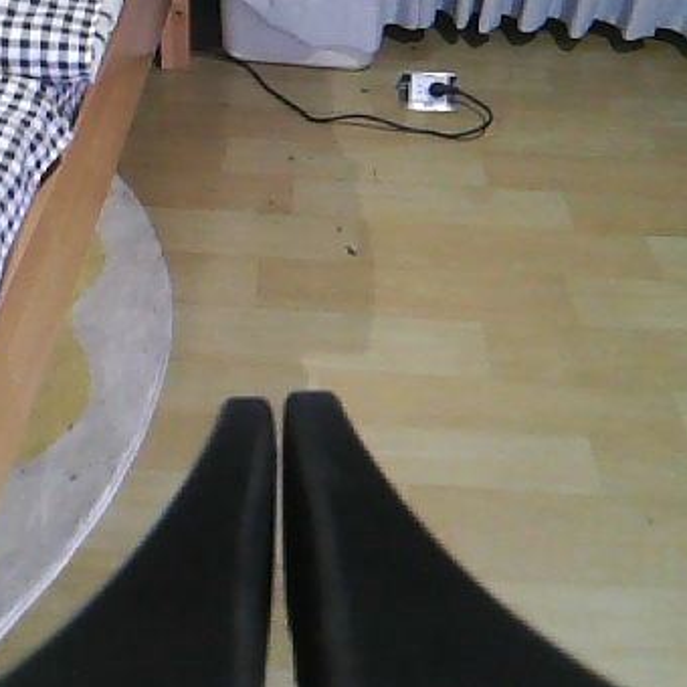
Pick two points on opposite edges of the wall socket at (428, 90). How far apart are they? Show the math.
Real size ≈ 10.7 cm
Edges: (399, 90), (449, 90)
Size in the image = 449 - 399 = 50 px
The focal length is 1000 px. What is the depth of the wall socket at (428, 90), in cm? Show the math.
Distance from the camera = focal length × real size / size in the image = 1000 × 10.7 / 50 = 214.0 cm
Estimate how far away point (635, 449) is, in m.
1.345
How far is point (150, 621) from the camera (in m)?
0.072
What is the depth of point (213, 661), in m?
0.067
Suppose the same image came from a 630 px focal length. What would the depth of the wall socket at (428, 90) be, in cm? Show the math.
Distance from the camera = focal length × real size / size in the image = 630 × 10.7 / 50 = 134.8 cm
